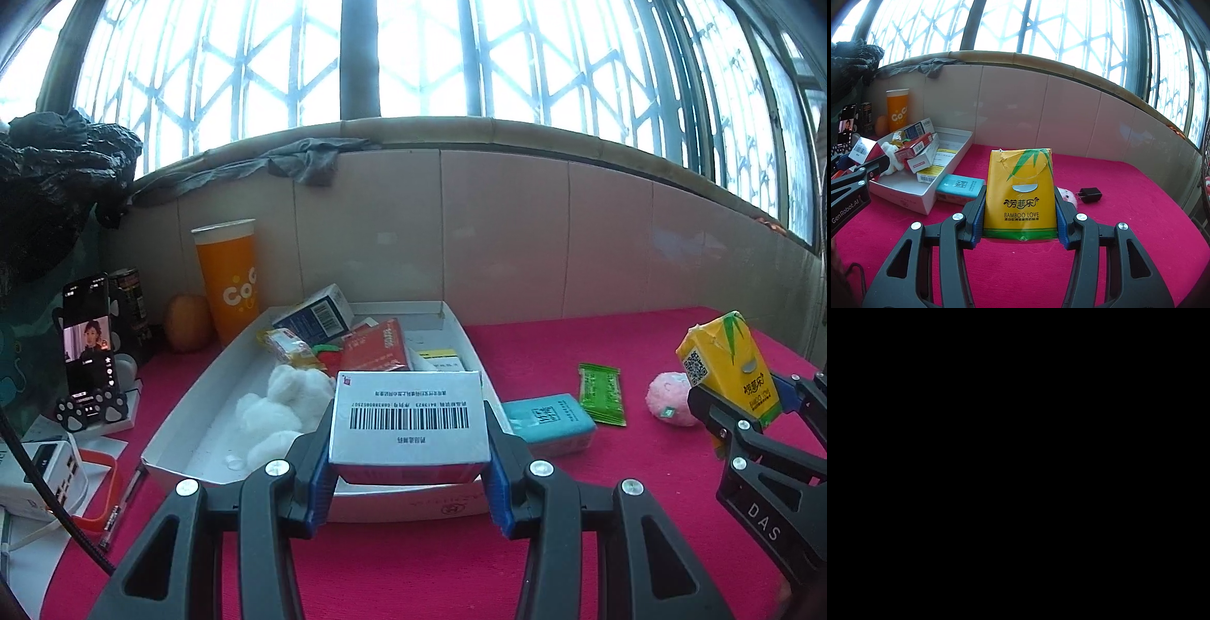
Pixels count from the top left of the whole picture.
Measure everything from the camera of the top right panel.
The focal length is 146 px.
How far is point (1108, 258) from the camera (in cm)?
5.5
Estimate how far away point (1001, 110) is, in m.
0.419
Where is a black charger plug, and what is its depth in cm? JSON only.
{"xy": [1089, 195], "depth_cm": 25.3}
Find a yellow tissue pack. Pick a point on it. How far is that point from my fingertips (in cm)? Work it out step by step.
Where the fingertips would meet: at (1019, 195), depth ≈ 12.9 cm
Yellow tissue pack: at (1020, 189), depth ≈ 9.7 cm
Forward = object depth - fingertip depth = 9.7 - 12.9 = -3.2 cm
Right of the fingertips ≈ 0.0 cm
Down from the fingertips ≈ -1.3 cm
Straight-line distance = √(forward² + right² + down²) = √((-3.2)² + 0.0² + (-1.3)²) = 3.5 cm
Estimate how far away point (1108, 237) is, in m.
0.060
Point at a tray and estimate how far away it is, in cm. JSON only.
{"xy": [926, 201], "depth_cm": 16.7}
